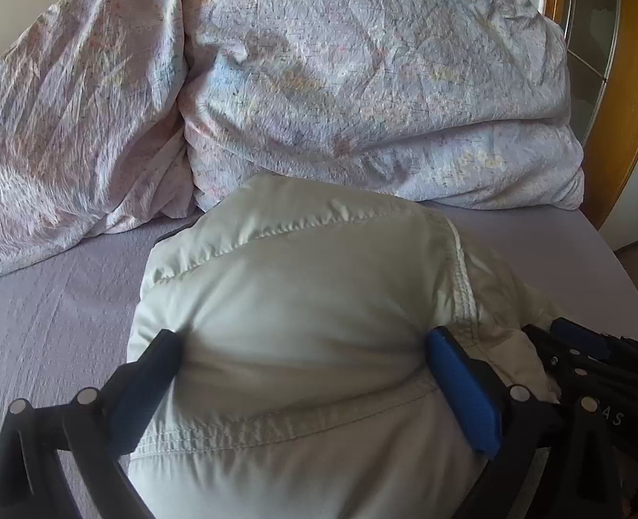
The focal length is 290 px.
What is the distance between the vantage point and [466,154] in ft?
0.97

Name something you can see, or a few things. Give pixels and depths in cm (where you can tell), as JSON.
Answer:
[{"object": "crumpled floral duvet", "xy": [354, 75], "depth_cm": 23.2}, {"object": "puffy cream jacket", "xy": [307, 324], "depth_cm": 10.3}, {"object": "lilac bed sheet", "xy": [34, 324]}]

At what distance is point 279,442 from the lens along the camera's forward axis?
3.46 inches

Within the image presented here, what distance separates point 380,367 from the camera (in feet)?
0.34

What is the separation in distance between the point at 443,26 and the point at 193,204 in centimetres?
32.4

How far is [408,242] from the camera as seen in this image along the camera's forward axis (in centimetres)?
12.4

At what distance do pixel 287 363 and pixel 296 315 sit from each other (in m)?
0.02

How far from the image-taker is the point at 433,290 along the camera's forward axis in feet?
0.40

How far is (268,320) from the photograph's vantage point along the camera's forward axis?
104mm

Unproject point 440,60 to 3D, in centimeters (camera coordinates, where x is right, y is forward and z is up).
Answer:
(12.3, 22.3, 19.4)

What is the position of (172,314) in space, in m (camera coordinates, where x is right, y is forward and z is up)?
(-0.063, 0.114, -0.024)

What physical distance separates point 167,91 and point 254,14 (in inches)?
4.36

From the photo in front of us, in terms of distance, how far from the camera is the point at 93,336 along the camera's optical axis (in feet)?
0.60

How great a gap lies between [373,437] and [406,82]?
0.926ft

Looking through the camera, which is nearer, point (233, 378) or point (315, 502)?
point (315, 502)

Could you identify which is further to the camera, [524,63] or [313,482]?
[524,63]

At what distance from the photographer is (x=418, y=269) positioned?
0.12 metres

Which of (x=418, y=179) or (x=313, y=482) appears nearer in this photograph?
(x=313, y=482)
